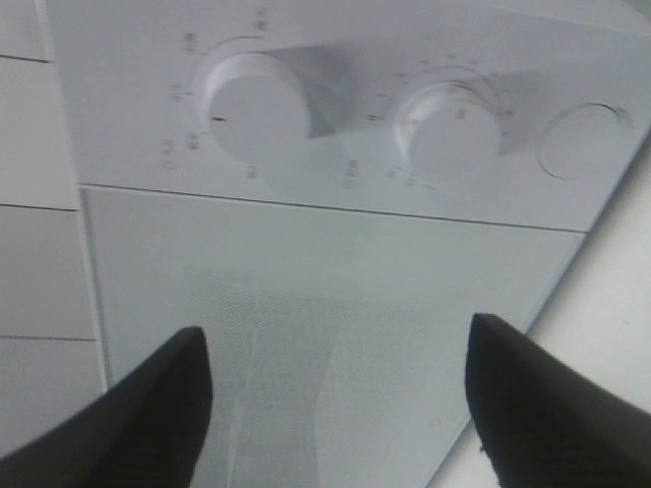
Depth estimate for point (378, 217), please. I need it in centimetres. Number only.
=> 22.3
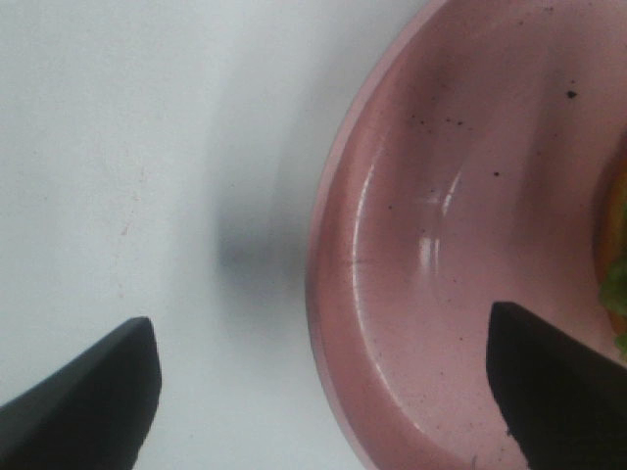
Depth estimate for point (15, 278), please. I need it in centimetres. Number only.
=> 14.9
